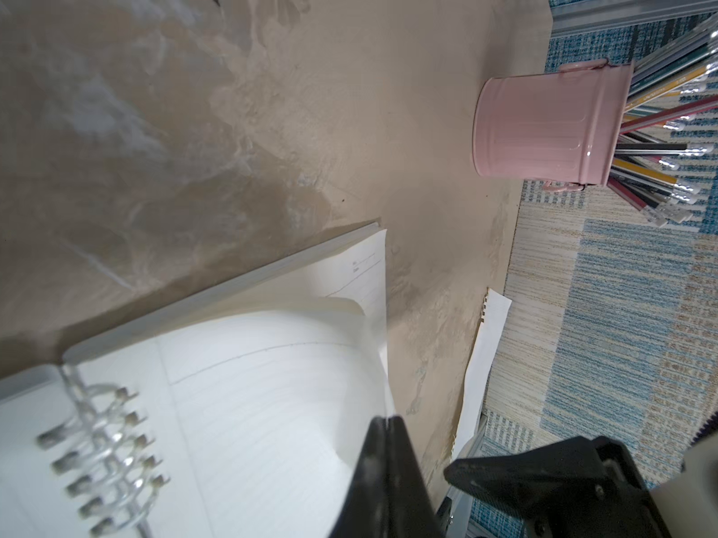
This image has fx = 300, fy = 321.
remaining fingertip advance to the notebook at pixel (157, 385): 0.011 m
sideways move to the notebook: left by 0.079 m
